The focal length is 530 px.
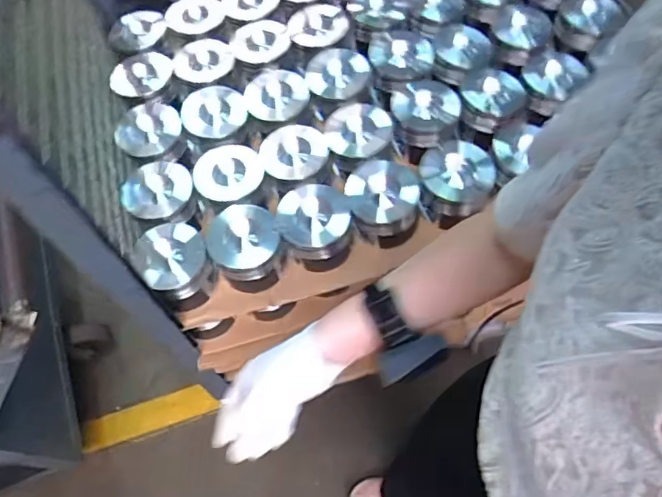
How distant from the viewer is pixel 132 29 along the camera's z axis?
1.071 meters

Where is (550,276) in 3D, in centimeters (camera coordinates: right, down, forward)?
(13.7, 1.8, 32.9)

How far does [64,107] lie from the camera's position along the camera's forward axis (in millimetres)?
704

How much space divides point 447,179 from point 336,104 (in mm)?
246

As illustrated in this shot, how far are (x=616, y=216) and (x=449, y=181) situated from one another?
561mm

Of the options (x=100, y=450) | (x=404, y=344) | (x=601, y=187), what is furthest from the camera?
(x=100, y=450)

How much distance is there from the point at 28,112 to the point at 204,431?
3.570 feet

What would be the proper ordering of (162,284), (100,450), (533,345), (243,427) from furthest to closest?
(100,450) → (162,284) → (243,427) → (533,345)

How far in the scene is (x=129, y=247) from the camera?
816 mm

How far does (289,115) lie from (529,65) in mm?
452

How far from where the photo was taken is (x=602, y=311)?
0.290m

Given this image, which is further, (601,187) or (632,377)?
(601,187)

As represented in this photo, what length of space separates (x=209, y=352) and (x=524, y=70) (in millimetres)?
773

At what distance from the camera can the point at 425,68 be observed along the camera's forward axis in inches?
37.70

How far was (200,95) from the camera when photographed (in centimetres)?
97.8

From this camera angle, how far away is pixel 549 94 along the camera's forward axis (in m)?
0.958

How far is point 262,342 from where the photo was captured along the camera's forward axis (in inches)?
38.30

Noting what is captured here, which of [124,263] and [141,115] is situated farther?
[141,115]

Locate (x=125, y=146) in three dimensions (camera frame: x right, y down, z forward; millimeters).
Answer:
(-358, -178, 922)

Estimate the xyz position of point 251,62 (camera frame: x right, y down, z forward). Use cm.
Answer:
(-15.4, -35.8, 101.9)

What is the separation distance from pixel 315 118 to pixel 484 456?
693 mm

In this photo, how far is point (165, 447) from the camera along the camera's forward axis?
1.451 m

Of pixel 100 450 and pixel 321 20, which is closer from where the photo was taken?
pixel 321 20
